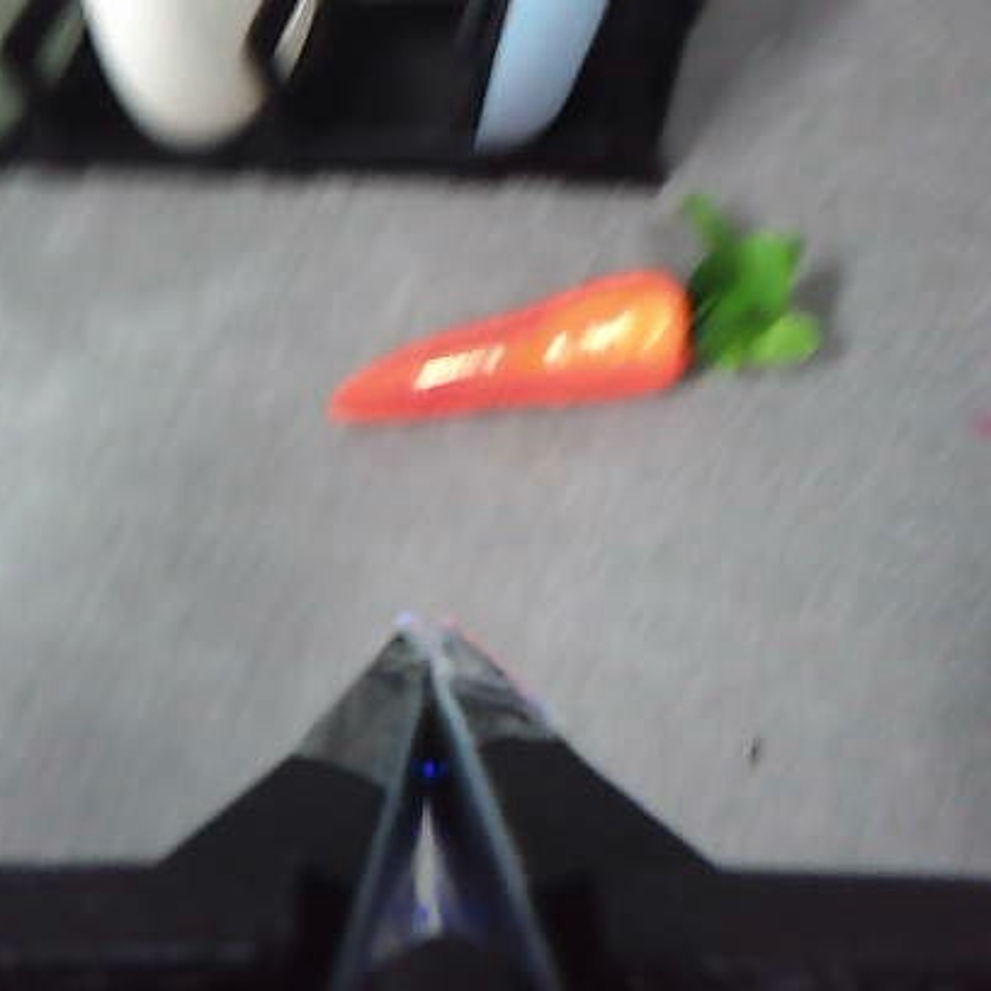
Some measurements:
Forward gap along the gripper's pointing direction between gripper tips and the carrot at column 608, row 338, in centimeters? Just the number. 24.9
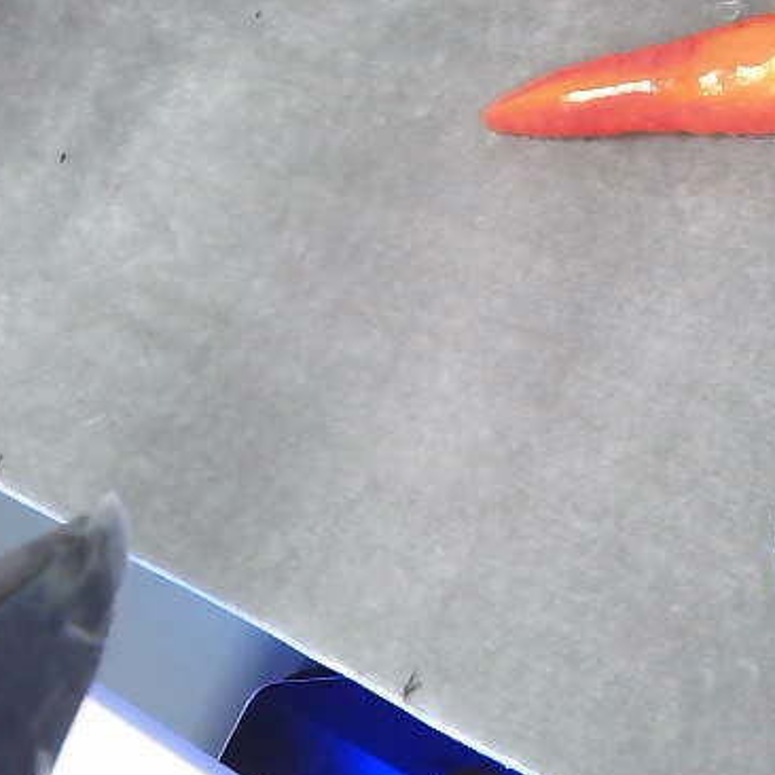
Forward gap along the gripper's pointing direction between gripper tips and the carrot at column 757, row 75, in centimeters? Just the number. 24.1
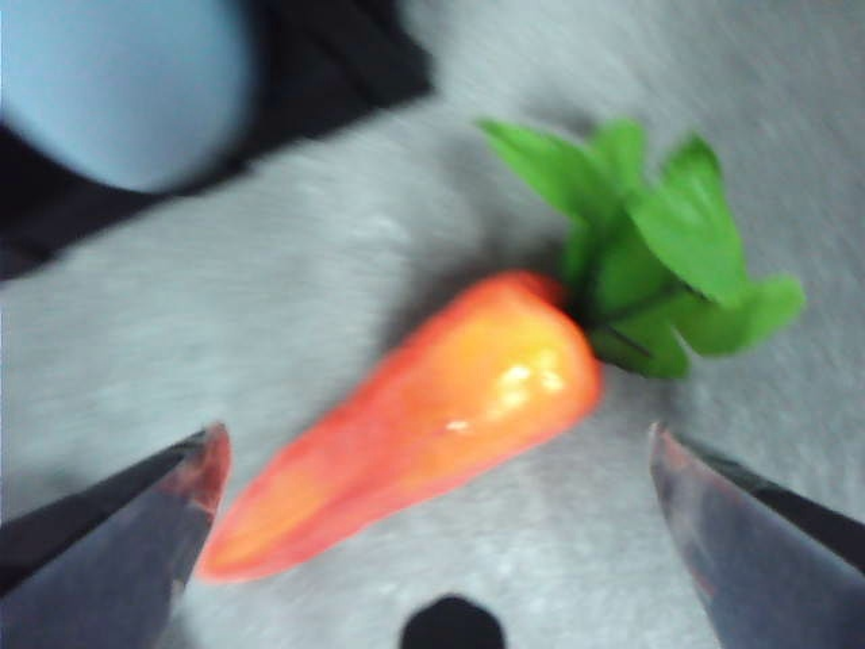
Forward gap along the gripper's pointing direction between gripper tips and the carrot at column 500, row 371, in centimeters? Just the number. 0.5
